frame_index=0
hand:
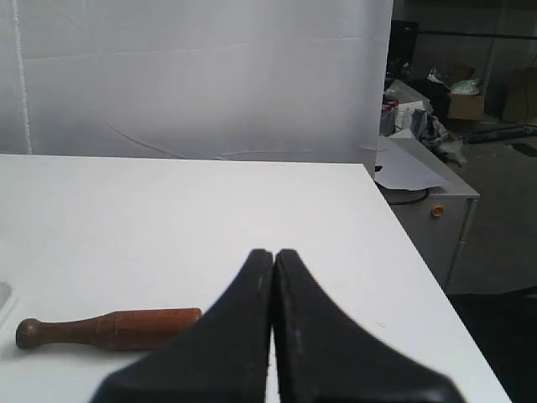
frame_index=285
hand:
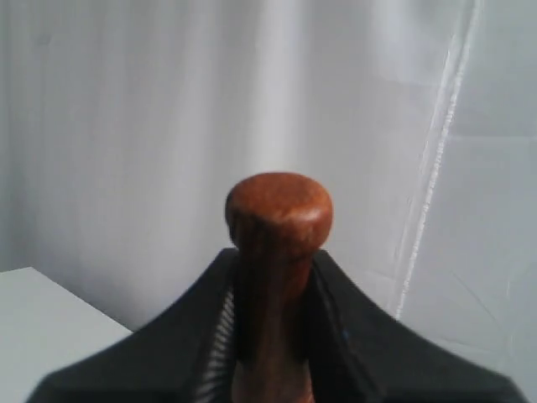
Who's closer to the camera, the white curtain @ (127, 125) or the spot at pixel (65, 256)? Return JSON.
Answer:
{"estimate": "white curtain @ (127, 125)"}
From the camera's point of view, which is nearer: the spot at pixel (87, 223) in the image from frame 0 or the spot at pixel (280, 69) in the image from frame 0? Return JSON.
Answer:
{"estimate": "spot at pixel (87, 223) in the image from frame 0"}
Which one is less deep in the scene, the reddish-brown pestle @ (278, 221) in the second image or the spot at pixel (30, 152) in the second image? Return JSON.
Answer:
{"estimate": "reddish-brown pestle @ (278, 221) in the second image"}
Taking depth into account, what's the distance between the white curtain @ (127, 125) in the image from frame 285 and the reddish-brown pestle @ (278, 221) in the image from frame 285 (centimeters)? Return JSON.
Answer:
{"estimate_cm": 74.4}
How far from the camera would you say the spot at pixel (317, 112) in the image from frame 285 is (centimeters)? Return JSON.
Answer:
{"estimate_cm": 55.8}
